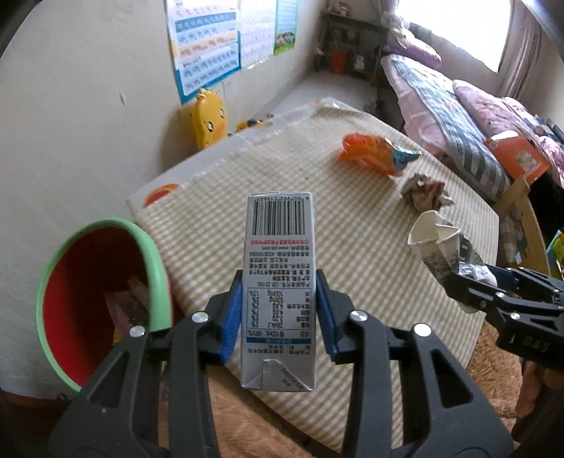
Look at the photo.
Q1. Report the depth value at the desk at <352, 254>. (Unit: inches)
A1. 10.1 inches.

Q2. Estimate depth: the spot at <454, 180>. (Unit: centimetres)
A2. It's about 36.2 centimetres away.

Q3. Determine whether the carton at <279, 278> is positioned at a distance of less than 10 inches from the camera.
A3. yep

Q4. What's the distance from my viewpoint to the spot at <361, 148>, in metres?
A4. Looks like 0.333 metres.

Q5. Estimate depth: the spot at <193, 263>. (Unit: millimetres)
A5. Maybe 235 millimetres.

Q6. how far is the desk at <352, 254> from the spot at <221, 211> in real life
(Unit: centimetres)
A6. Roughly 17.6 centimetres.

